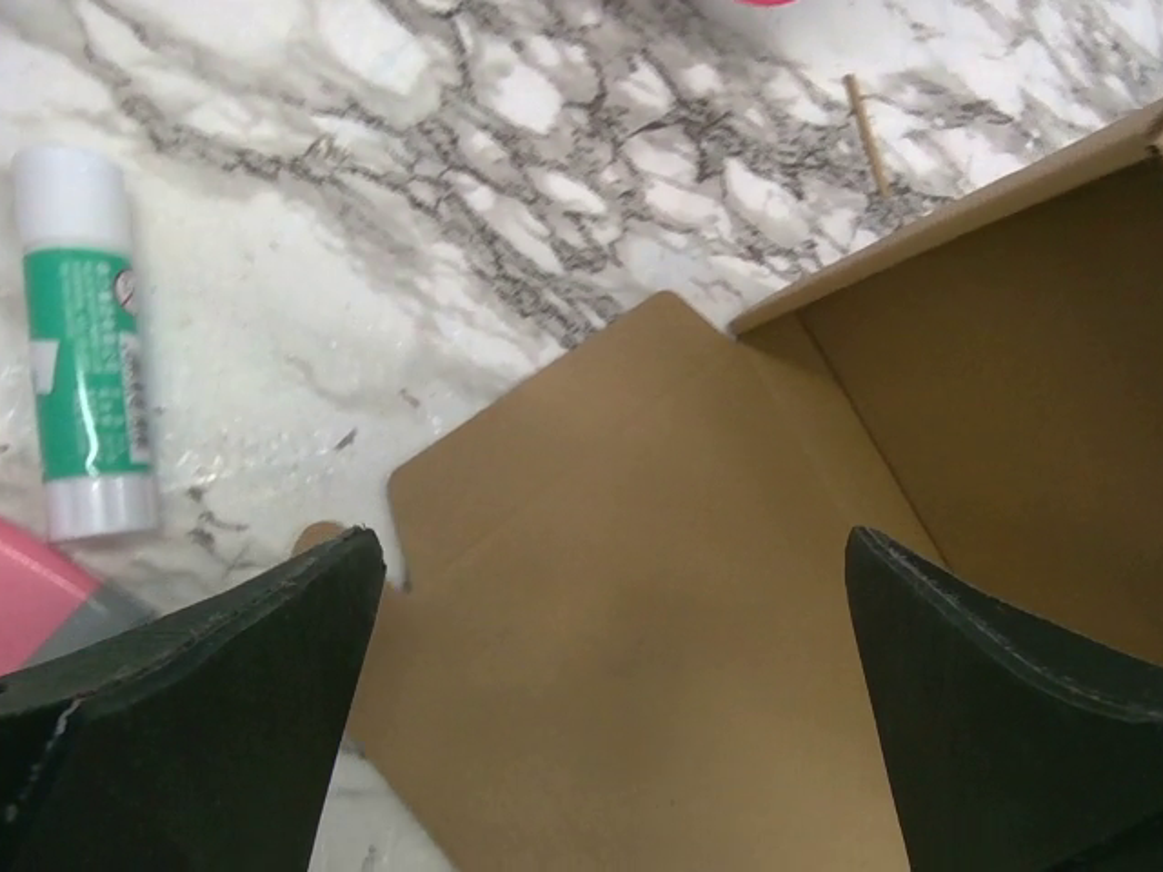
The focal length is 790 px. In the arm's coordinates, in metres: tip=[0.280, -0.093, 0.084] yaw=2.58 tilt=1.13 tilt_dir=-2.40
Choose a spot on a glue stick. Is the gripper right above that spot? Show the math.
Glue stick: pixel (71, 191)
Spot straight below the gripper: (488, 559)
Gap right in the image ≈ -0.098 m
Gap up in the image ≈ 0.074 m
Image right, in the arm's axes = (cos(yaw), sin(yaw)) = (cos(2.58), sin(2.58)) = (-0.846, 0.533)
Image up, in the arm's axes = (-sin(yaw), cos(yaw)) = (-0.533, -0.846)
Move = gap right * image right + gap up * image up = -0.098 * (-0.846, 0.533) + 0.074 * (-0.533, -0.846) = (0.043, -0.115) m
Target = tip + move = (0.280, -0.093) + (0.043, -0.115) = (0.323, -0.208) m
Distance to move = sqrt(0.043^2 + (-0.115)^2) = 0.123 m
Lined up (within 0.02 m)? 0.123 >= 0.02, so no
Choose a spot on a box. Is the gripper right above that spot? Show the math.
Box: pixel (1034, 391)
Spot straight below the gripper: (488, 559)
Gap right in the image ≈ 0.128 m
Gap up in the image ≈ 0.045 m
Image right, in the arm's axes = (cos(yaw), sin(yaw)) = (cos(2.58), sin(2.58)) = (-0.846, 0.533)
Image up, in the arm's axes = (-sin(yaw), cos(yaw)) = (-0.533, -0.846)
Move = gap right * image right + gap up * image up = 0.128 * (-0.846, 0.533) + 0.045 * (-0.533, -0.846) = (-0.132, 0.030) m
Target = tip + move = (0.280, -0.093) + (-0.132, 0.030) = (0.148, -0.063) m
Distance to move = sqrt((-0.132)^2 + 0.030^2) = 0.135 m
Lined up (within 0.02 m)? 0.135 >= 0.02, so no
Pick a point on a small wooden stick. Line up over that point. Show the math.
Small wooden stick: pixel (853, 86)
Spot straight below the gripper: (488, 559)
Gap right in the image ≈ 0.138 m
Gap up in the image ≈ 0.185 m
Image right, in the arm's axes = (cos(yaw), sin(yaw)) = (cos(2.58), sin(2.58)) = (-0.846, 0.533)
Image up, in the arm's axes = (-sin(yaw), cos(yaw)) = (-0.533, -0.846)
Move = gap right * image right + gap up * image up = 0.138 * (-0.846, 0.533) + 0.185 * (-0.533, -0.846) = (-0.215, -0.083) m
Target = tip + move = (0.280, -0.093) + (-0.215, -0.083) = (0.065, -0.176) m
Distance to move = sqrt((-0.215)^2 + (-0.083)^2) = 0.230 m
Lined up to begin with (within 0.02 m)? 0.230 >= 0.02, so no
